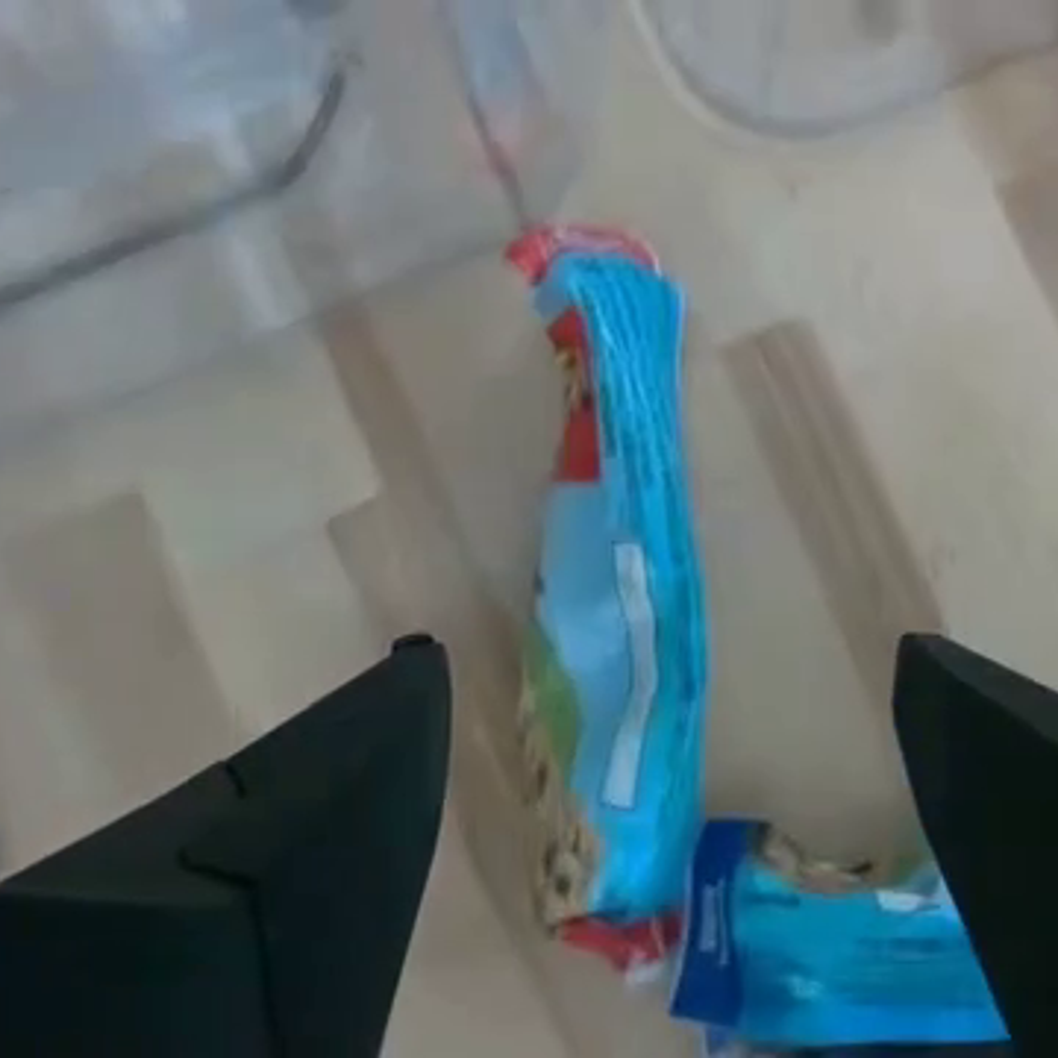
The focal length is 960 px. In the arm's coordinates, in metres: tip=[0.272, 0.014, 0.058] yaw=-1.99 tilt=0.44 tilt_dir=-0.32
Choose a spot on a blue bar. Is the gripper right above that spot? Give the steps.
Blue bar: pixel (612, 589)
Where the gripper would land: (690, 668)
Error right in the image: about -0.013 m
Error up in the image: about 0.013 m
Image right, in the arm's axes = (cos(yaw), sin(yaw)) = (cos(-1.99), sin(-1.99)) = (-0.407, -0.913)
Image up, in the arm's axes = (-sin(yaw), cos(yaw)) = (0.913, -0.407)
Move = error right * image right + error up * image up = -0.013 * (-0.407, -0.913) + 0.013 * (0.913, -0.407) = (0.017, 0.007) m
Goal = tip + move = (0.272, 0.014) + (0.017, 0.007) = (0.289, 0.021) m
Length of the move = sqrt(0.017^2 + 0.007^2) = 0.018 m
Lined up (within 0.02 m)? 0.018 < 0.02, so yes
